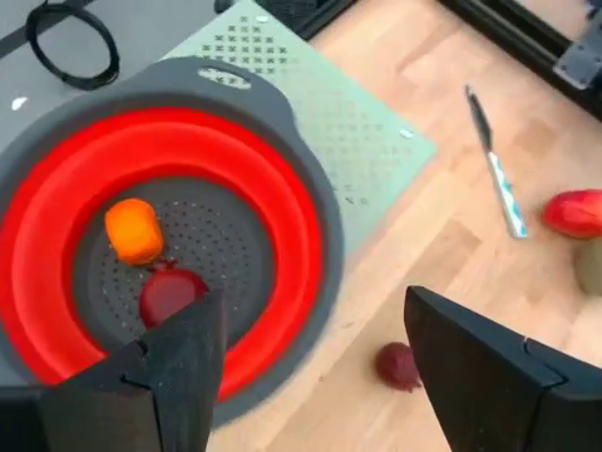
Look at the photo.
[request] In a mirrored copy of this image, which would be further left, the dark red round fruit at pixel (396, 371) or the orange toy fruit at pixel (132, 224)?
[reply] the dark red round fruit
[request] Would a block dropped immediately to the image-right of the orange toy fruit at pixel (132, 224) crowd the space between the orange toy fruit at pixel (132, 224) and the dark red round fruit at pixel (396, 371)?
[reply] yes
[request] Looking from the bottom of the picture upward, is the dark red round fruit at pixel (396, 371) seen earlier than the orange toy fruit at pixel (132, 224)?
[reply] yes
